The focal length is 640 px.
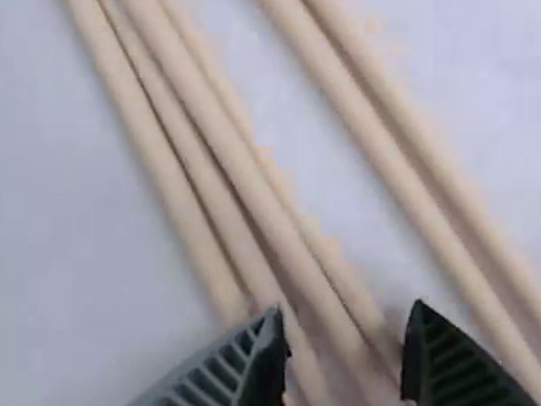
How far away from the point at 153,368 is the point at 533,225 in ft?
0.315

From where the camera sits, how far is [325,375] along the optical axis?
14.7cm

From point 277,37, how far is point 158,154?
0.038 m

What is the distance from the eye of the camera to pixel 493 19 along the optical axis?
13.8cm

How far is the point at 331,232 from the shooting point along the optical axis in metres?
0.152

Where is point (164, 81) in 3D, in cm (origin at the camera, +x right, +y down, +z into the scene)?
(-2.4, -2.8, 14.8)

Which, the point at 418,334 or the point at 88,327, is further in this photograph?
the point at 88,327

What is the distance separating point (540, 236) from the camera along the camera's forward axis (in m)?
0.143

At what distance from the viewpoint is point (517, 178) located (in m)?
0.142

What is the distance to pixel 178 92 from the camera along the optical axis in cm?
14.7

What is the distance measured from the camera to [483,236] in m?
0.142

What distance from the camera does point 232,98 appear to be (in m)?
0.148

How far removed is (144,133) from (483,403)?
92 mm

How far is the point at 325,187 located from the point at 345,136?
13 millimetres

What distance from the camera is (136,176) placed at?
5.93 inches

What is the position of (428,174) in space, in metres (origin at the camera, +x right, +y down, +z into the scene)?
(0.036, -0.006, 0.145)

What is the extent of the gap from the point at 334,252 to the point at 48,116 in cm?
7.2

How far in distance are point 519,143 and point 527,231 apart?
0.066ft

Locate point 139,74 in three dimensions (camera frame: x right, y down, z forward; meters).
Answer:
(-0.030, -0.029, 0.148)
